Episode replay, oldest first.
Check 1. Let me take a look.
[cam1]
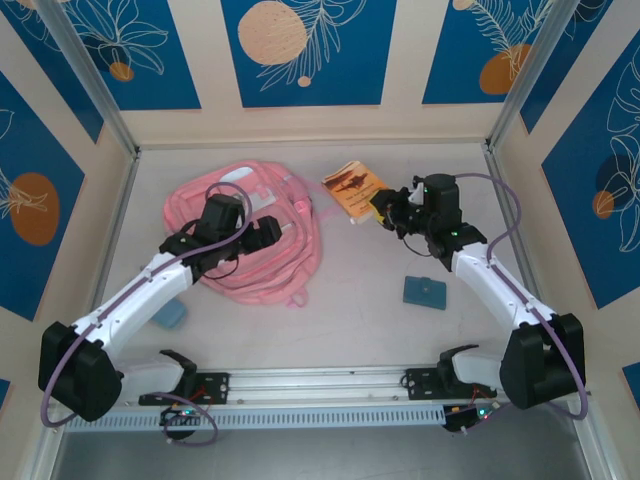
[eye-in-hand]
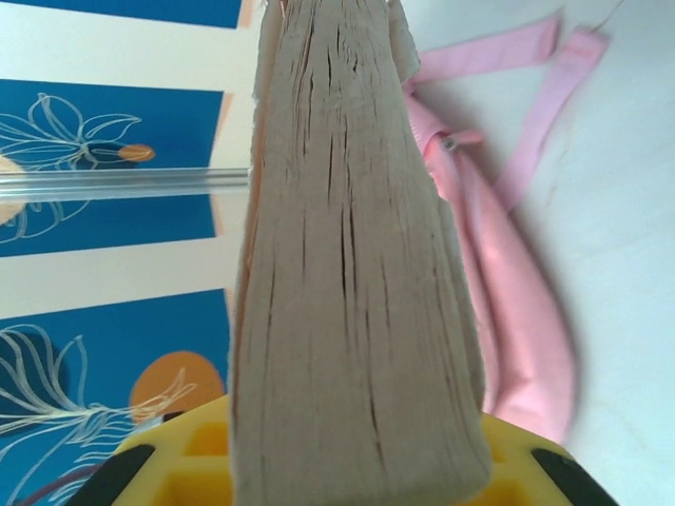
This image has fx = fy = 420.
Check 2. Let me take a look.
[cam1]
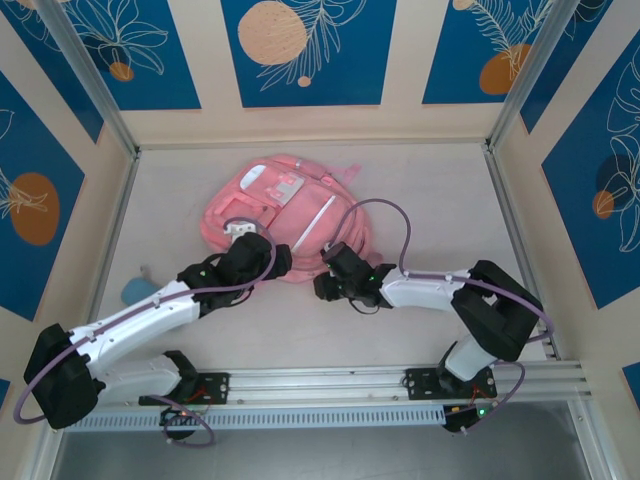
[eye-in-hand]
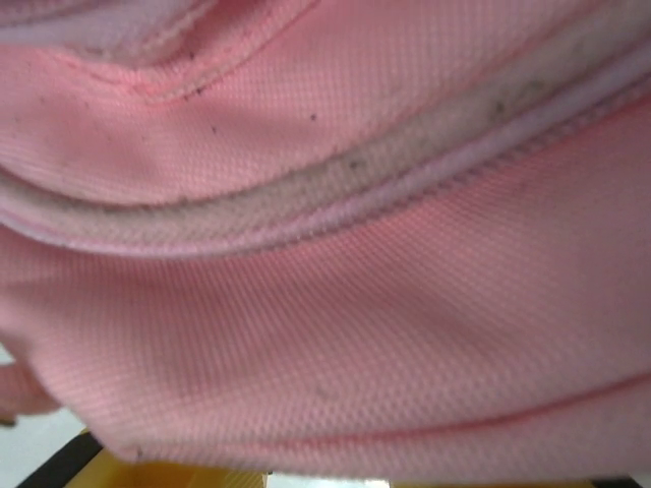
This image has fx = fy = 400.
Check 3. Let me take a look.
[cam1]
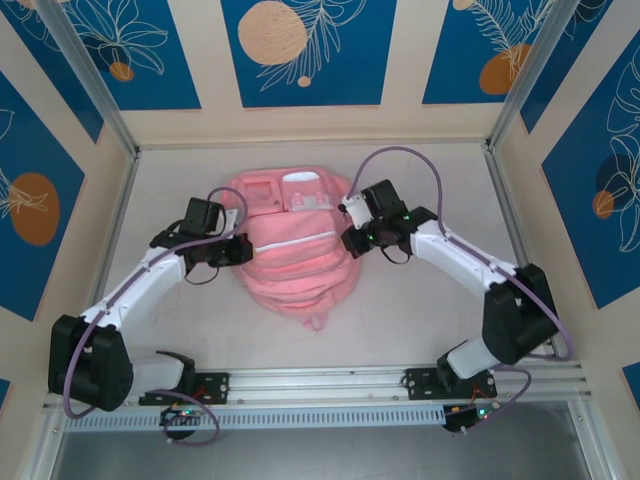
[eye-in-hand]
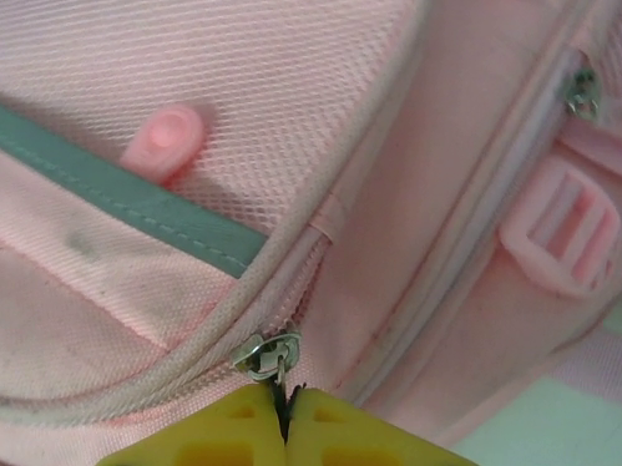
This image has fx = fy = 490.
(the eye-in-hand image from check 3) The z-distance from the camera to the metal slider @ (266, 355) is 0.09 m.
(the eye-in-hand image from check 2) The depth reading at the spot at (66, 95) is 0.09 m.
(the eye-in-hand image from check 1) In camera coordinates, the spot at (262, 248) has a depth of 0.06 m.
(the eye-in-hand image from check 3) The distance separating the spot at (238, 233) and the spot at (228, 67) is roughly 0.04 m.
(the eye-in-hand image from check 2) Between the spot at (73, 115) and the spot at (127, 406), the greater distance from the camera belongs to the spot at (73, 115).
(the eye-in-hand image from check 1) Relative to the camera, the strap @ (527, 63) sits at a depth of 0.29 m.
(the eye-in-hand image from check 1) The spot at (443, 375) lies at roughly 0.06 m from the camera.
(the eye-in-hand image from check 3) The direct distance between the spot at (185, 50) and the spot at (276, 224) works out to 0.05 m.
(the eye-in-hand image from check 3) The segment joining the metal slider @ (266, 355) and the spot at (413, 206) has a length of 0.05 m.
